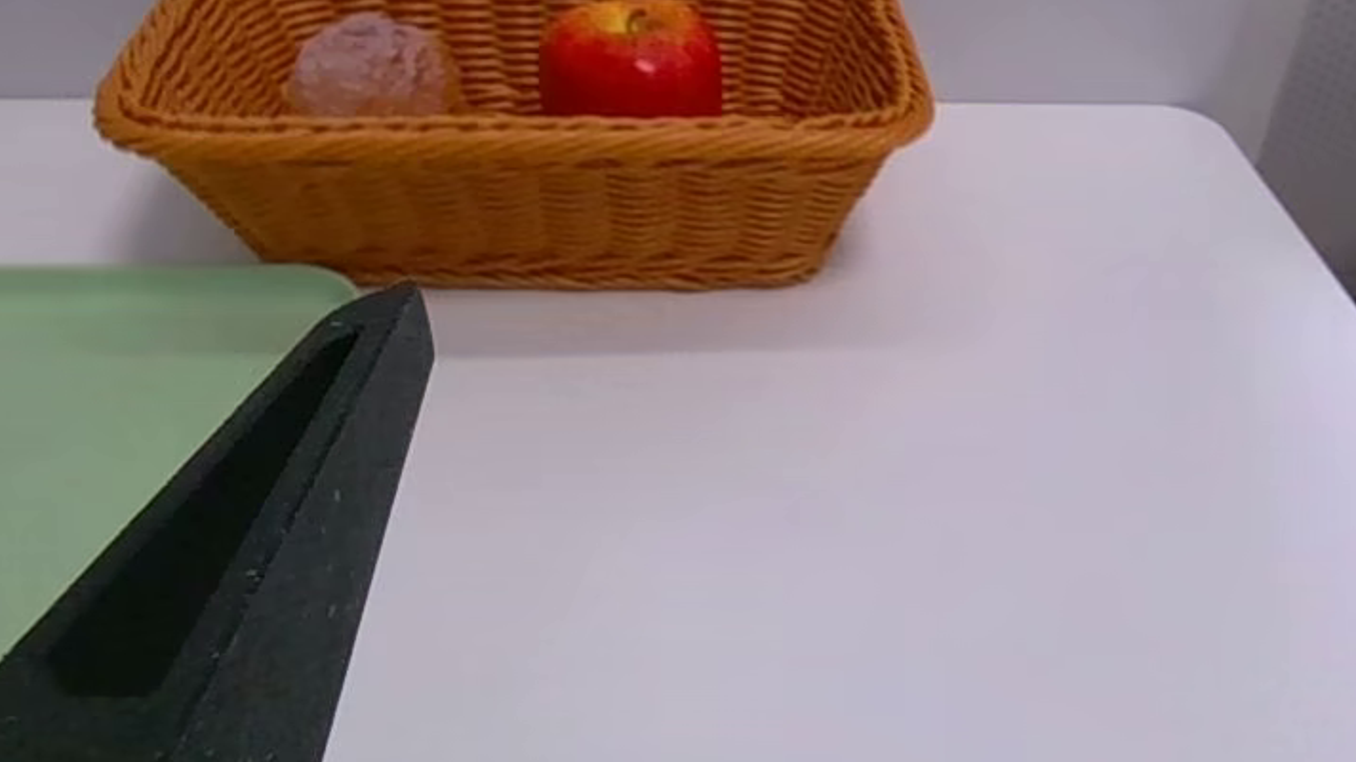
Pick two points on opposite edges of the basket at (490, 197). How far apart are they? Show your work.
Actual size ≈ 28.4 cm
Edges: (98, 99), (930, 115)
Size in pixels = √((930 - 98)² + (115 - 99)²) = 832 px
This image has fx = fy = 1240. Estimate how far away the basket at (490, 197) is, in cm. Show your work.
Depth = focal length × actual size / size in pixels = 1240 × 28.4 / 832 = 42.3 cm
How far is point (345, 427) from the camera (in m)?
0.103
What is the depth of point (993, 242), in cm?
54.2
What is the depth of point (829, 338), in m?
0.480
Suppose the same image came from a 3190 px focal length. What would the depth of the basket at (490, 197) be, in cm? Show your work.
Depth = focal length × actual size / size in pixels = 3190 × 28.4 / 832 = 108.9 cm
